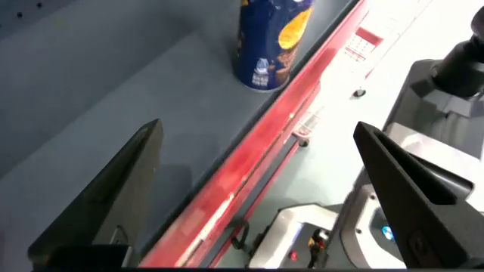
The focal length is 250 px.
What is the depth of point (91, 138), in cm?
24.4
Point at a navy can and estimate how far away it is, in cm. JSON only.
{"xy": [273, 23], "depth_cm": 22.0}
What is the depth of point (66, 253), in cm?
6.4
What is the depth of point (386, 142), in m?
0.113
